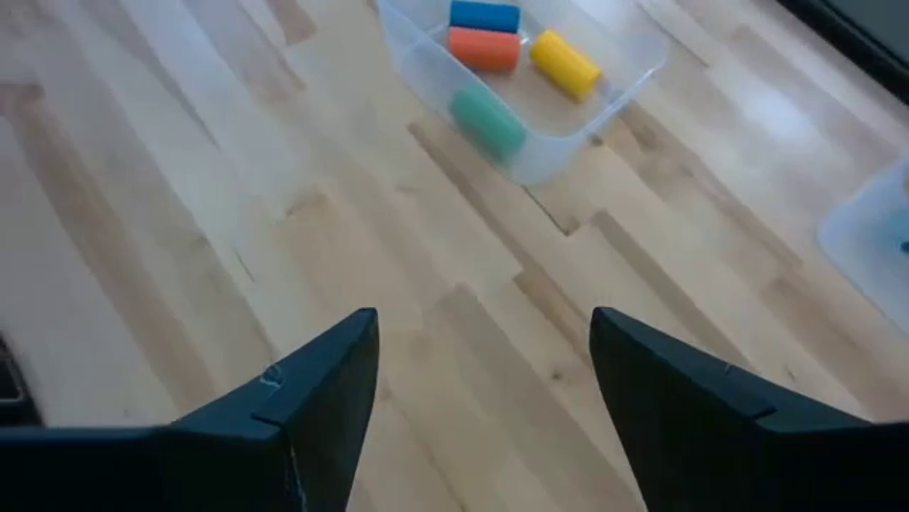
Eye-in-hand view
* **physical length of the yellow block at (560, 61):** 6.2 centimetres.
